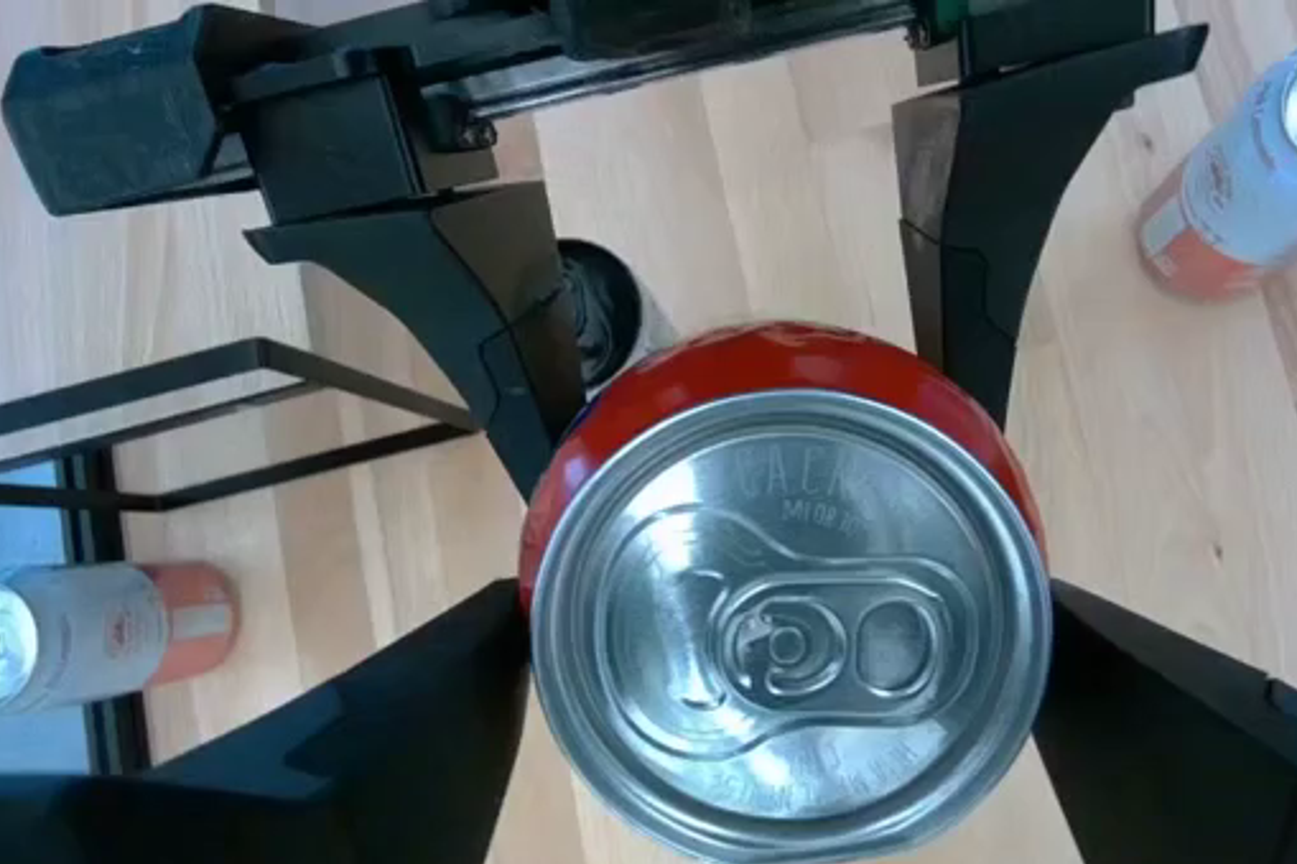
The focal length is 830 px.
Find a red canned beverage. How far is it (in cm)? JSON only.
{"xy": [47, 635], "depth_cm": 34.3}
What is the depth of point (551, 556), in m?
0.088
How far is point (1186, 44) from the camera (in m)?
0.099
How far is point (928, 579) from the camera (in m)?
0.085
